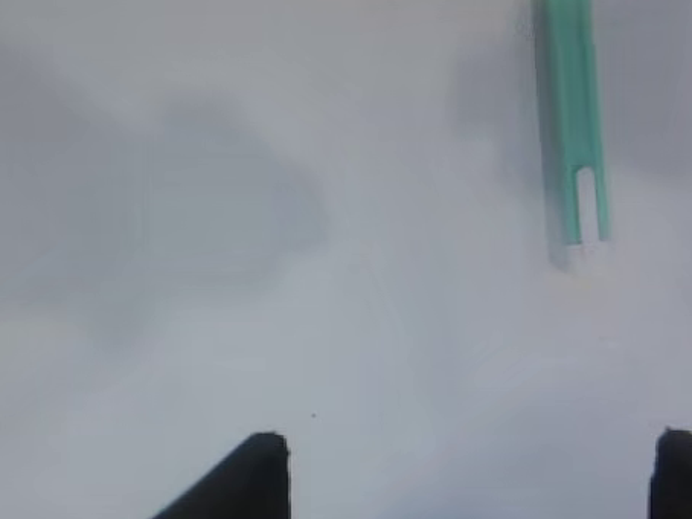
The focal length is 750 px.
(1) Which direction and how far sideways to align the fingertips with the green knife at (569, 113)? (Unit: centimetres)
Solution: For the green knife at (569, 113): 3.4 centimetres to the right.
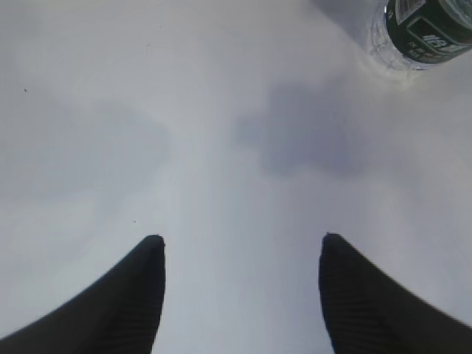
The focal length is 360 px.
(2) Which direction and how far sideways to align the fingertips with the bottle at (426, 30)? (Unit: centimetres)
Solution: For the bottle at (426, 30): 10.3 centimetres to the right.
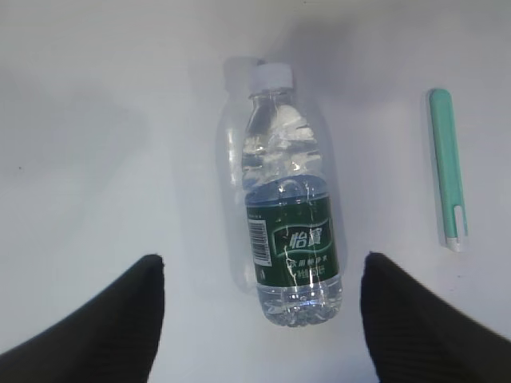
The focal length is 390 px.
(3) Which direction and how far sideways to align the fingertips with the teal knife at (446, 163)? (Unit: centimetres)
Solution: For the teal knife at (446, 163): 14.6 centimetres to the right.
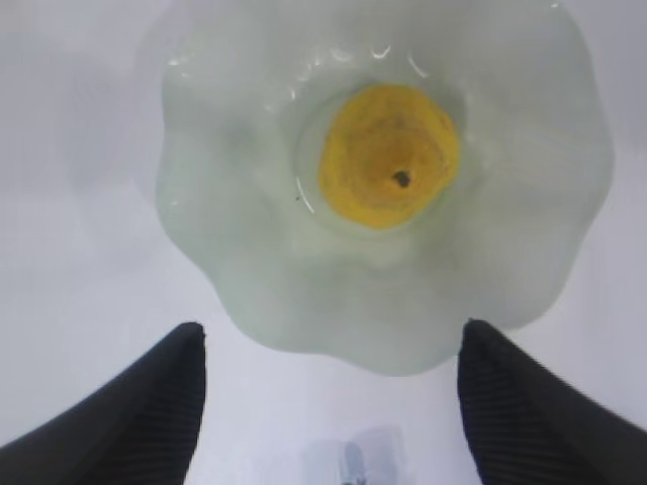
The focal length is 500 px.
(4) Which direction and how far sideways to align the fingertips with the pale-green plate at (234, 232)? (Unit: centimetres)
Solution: For the pale-green plate at (234, 232): 5.6 centimetres to the left.
